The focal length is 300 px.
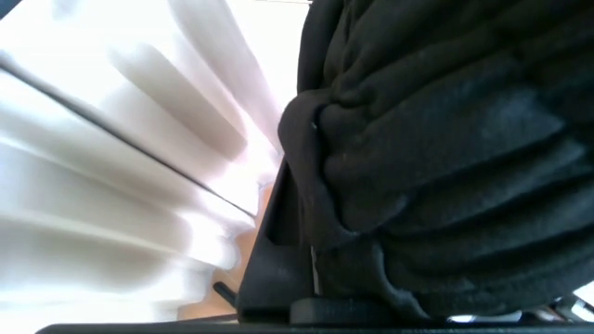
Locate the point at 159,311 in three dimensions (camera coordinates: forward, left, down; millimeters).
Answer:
(1220, 556, 589)

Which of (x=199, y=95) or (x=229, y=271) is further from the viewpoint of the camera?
(x=229, y=271)

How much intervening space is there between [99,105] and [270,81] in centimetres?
54.2

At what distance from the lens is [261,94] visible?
1066 millimetres

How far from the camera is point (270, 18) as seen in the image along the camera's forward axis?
3.148 ft

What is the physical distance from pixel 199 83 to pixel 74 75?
29.3cm

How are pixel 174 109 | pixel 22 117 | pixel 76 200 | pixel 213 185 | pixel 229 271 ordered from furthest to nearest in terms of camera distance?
pixel 229 271, pixel 213 185, pixel 174 109, pixel 76 200, pixel 22 117

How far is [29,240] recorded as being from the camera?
0.637m

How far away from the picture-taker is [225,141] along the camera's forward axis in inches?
40.63

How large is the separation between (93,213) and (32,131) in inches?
9.87

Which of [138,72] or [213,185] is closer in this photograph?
[138,72]

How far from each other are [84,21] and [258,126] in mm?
701

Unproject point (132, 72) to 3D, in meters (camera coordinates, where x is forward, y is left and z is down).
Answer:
(0.689, 0.376, -0.218)

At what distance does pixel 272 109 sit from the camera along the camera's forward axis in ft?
3.811

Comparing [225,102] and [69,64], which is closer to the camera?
[69,64]

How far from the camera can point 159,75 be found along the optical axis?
72.0 centimetres

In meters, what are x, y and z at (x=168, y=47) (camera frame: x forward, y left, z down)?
(0.685, 0.290, -0.274)

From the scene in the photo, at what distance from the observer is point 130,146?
0.725 meters

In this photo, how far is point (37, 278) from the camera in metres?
0.694

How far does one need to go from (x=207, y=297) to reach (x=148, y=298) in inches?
12.64

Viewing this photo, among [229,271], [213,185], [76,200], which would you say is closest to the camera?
[76,200]

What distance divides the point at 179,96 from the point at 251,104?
1.099ft

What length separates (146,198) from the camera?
2.890ft
